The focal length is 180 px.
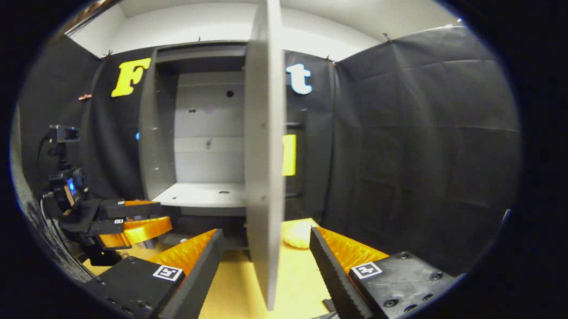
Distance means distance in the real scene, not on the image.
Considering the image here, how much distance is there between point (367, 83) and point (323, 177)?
78.1 cm

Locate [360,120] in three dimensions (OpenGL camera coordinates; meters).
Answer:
(0.487, 0.273, -0.994)

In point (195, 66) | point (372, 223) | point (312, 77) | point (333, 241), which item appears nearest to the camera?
point (333, 241)

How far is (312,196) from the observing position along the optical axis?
1.180 m

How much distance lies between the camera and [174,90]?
612 mm

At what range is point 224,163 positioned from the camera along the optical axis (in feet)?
2.508

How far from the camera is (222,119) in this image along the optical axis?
2.407 feet

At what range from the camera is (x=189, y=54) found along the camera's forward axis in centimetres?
42.1

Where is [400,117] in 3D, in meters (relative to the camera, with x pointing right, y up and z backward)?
(0.635, 0.243, -0.753)

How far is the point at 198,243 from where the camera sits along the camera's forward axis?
110 millimetres

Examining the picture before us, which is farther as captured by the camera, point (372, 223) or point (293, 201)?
point (293, 201)

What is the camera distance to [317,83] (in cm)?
108.7

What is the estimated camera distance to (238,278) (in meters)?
0.480

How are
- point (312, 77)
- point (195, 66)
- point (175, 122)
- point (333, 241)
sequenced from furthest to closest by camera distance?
point (312, 77), point (175, 122), point (195, 66), point (333, 241)

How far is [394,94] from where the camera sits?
0.762 metres

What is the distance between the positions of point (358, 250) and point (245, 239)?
0.627 m

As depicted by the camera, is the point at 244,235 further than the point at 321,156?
No

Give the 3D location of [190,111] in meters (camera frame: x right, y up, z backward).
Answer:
(-0.424, 0.252, -0.684)

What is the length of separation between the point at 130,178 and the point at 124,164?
0.102 meters

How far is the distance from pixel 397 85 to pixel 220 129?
97.8 centimetres

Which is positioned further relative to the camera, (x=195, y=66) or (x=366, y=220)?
(x=366, y=220)

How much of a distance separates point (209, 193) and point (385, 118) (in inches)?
38.65

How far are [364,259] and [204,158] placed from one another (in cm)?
77.5
